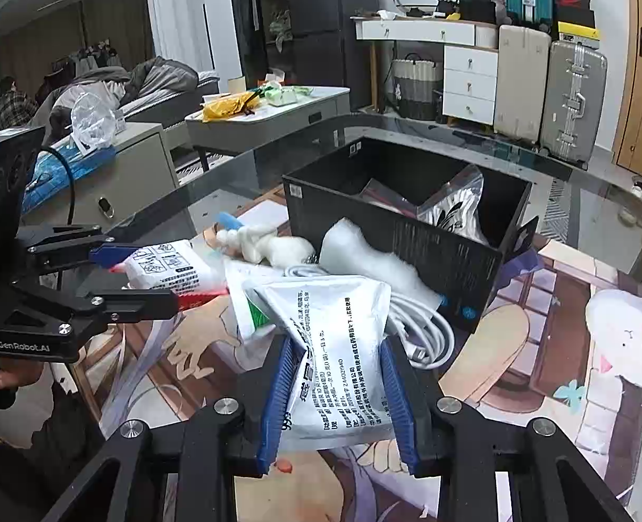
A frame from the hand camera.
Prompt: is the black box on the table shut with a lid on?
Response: no, it's open at the top.

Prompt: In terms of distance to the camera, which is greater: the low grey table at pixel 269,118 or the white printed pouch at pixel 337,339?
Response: The low grey table

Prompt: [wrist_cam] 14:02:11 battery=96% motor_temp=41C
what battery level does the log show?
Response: 96%

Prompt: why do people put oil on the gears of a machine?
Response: oil cuts down friction, so the gears run smoothly and wear out more slowly.

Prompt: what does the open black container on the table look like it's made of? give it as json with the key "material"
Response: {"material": "cardboard"}

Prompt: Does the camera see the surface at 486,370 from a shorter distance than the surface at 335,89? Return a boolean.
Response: True

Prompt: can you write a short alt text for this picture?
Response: a black gripper reaches toward a white printed pouch on a cluttered table, with suitcases standing in the background.

